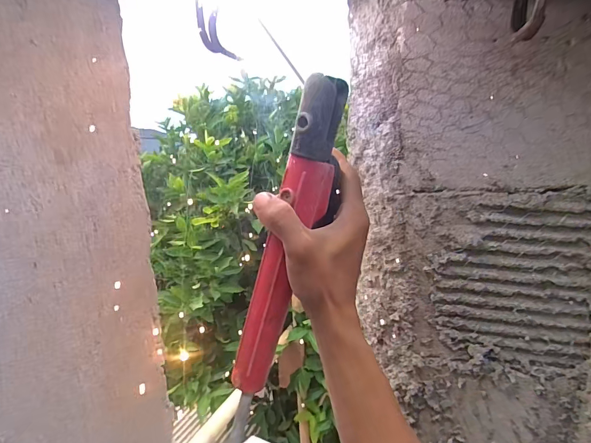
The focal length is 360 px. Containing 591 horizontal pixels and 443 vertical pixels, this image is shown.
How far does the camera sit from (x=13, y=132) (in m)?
0.289

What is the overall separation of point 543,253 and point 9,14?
20.51 inches

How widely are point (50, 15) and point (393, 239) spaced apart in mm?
388

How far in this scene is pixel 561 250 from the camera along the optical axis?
0.367 m

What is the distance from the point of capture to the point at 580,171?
0.351 metres

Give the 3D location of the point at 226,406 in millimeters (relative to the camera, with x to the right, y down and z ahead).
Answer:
(-305, 839, 1666)

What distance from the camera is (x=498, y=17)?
1.148 ft

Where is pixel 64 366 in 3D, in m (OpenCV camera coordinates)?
(-0.204, 0.129, 0.336)

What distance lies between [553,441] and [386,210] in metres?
0.331

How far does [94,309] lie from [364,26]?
1.386 feet

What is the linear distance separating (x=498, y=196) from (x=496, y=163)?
1.38 inches

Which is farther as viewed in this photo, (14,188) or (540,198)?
(540,198)

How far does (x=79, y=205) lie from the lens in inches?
13.62

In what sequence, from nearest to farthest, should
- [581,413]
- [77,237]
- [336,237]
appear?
[336,237]
[77,237]
[581,413]

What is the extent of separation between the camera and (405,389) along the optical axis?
44.5 centimetres

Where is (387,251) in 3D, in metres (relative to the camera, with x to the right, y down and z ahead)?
(0.113, 0.036, 0.435)

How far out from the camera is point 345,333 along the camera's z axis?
0.942 ft

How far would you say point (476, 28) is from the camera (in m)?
0.358

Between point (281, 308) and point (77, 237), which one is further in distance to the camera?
point (77, 237)

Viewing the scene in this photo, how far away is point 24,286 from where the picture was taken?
301mm

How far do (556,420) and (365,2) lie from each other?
0.532 metres

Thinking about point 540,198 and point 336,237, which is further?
point 540,198

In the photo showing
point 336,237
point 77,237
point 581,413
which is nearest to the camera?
point 336,237
